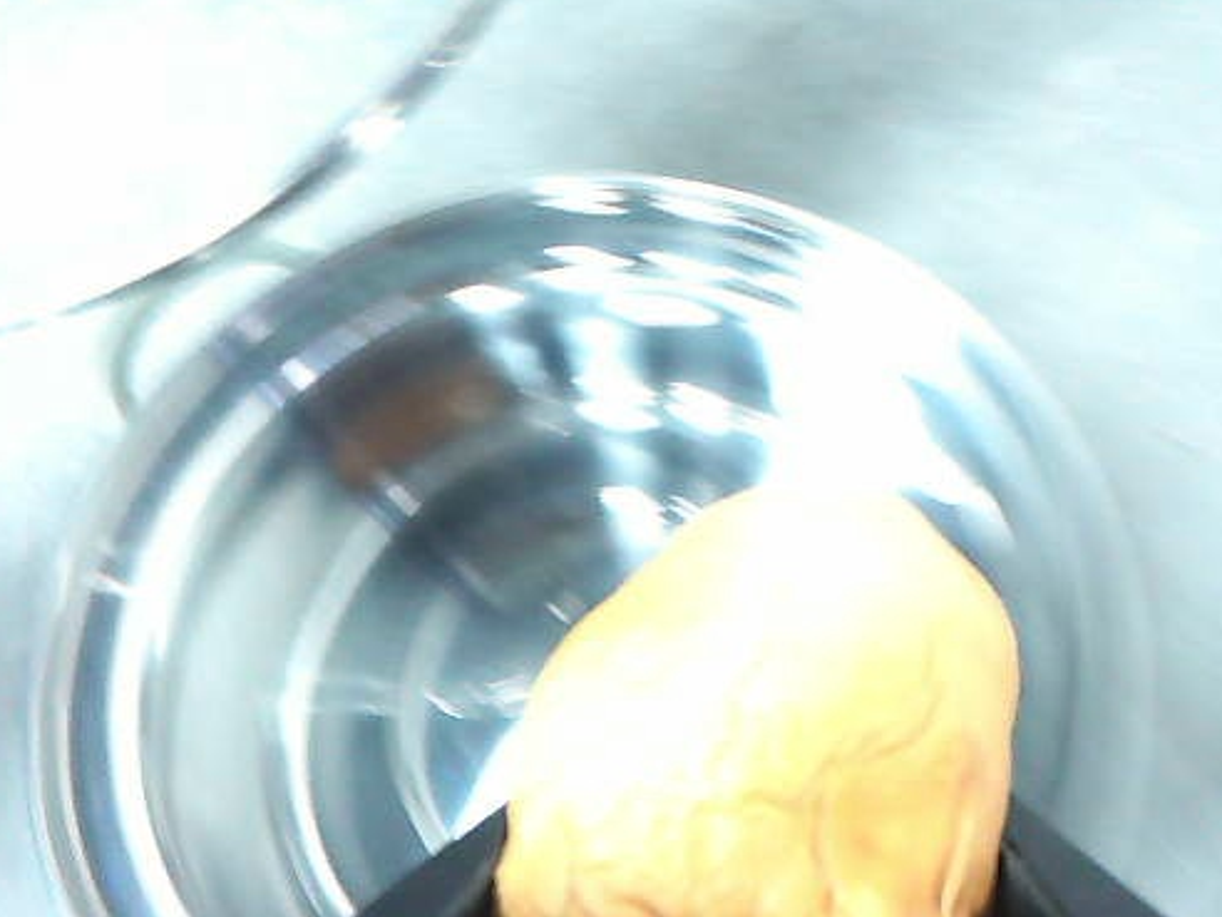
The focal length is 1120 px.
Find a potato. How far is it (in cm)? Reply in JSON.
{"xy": [758, 749], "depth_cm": 9.1}
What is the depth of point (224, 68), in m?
0.457
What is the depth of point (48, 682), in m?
0.255
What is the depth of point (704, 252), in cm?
28.9
